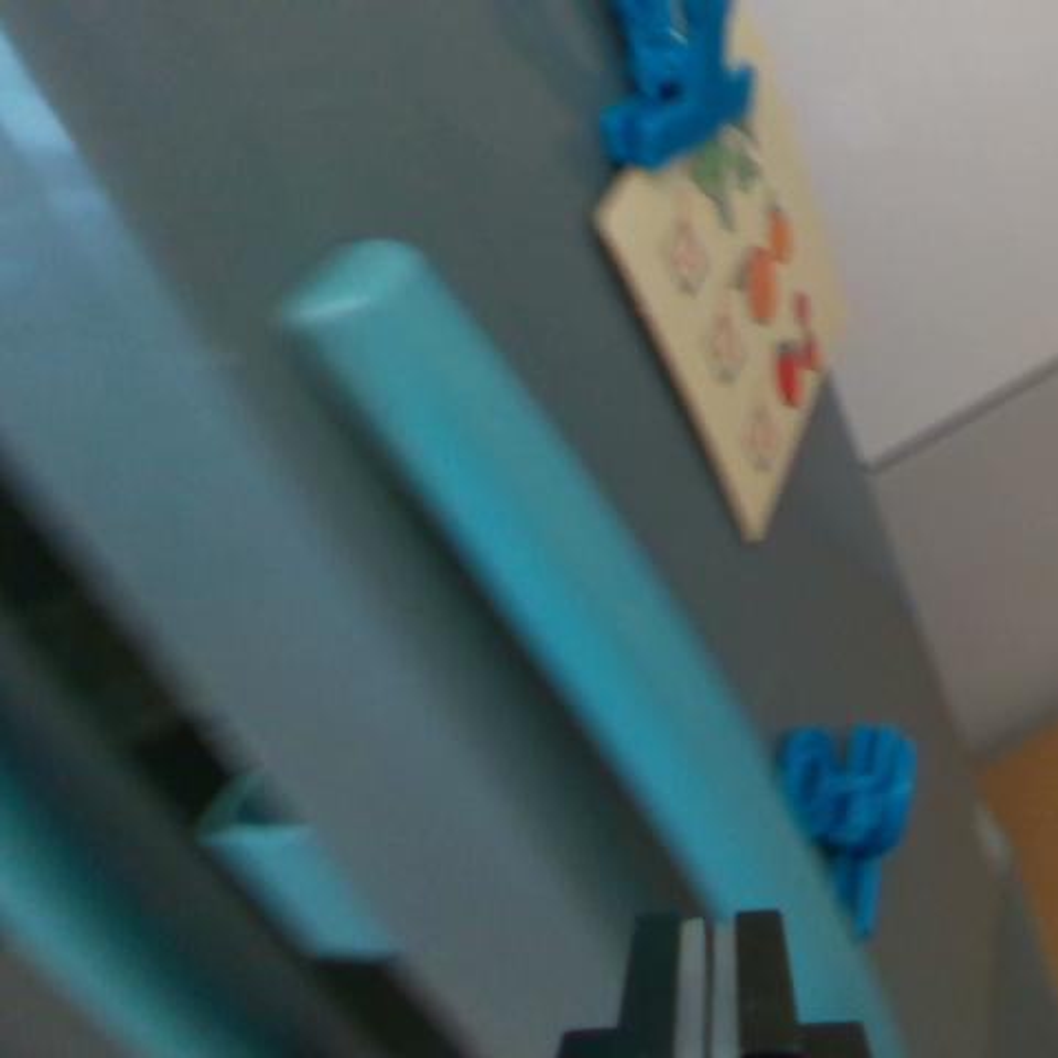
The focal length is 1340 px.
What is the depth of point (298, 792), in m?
0.184
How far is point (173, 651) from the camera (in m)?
0.170
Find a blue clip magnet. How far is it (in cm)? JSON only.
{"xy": [673, 89], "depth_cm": 24.0}
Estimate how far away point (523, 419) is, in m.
0.171
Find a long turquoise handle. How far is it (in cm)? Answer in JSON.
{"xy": [552, 596], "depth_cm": 17.4}
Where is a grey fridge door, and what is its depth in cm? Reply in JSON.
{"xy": [463, 199], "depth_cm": 19.5}
